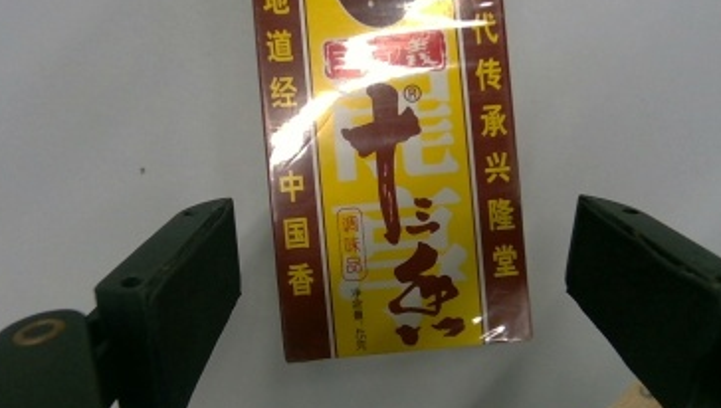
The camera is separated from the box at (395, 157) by 9.8 cm.
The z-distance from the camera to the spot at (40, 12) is 11.9 cm.
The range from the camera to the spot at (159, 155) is 12.0 cm.
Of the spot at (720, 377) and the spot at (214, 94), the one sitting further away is the spot at (214, 94).
